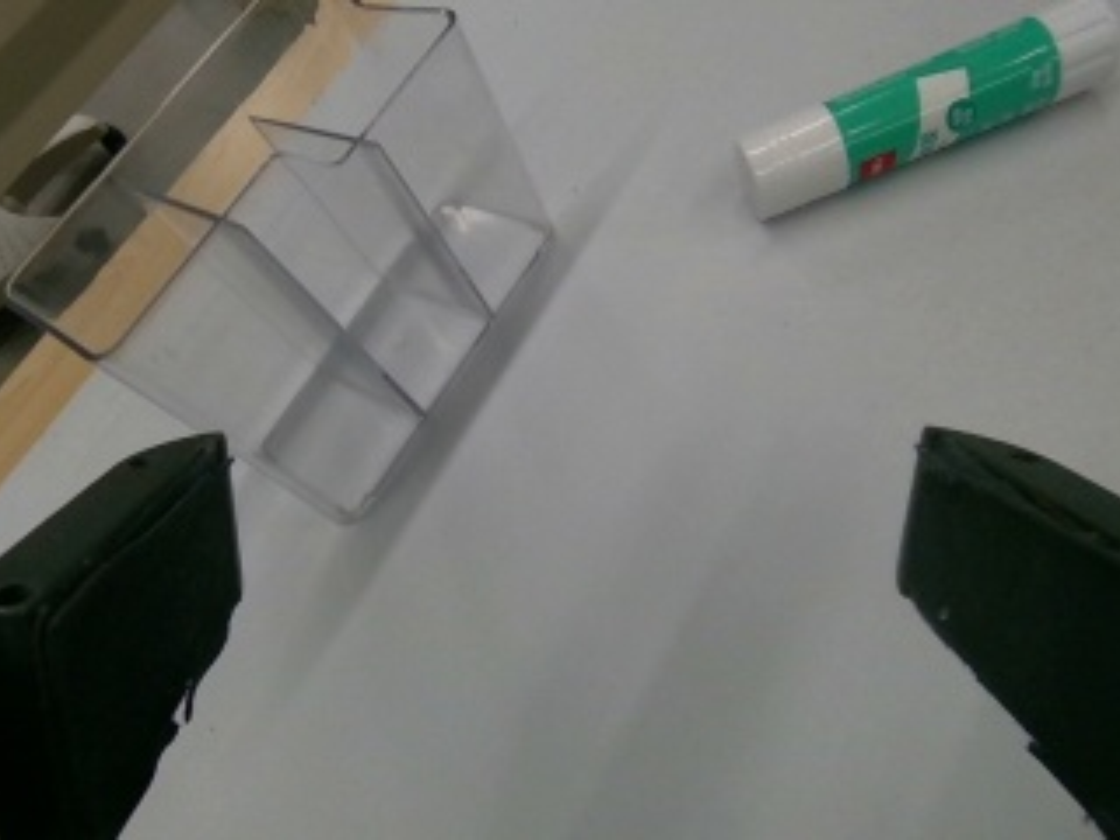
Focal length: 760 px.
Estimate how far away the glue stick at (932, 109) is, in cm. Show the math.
Physical size ≈ 2.3 cm
Edges: (915, 67), (947, 144)
Size in the image = √((947 - 915)² + (144 - 67)²) = 83 px
Depth = focal length · physical size / size in the image = 760 · 2.3 / 83 = 21.1 cm
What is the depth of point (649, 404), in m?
0.22
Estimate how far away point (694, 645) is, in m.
0.19
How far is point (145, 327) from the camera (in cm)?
17.0
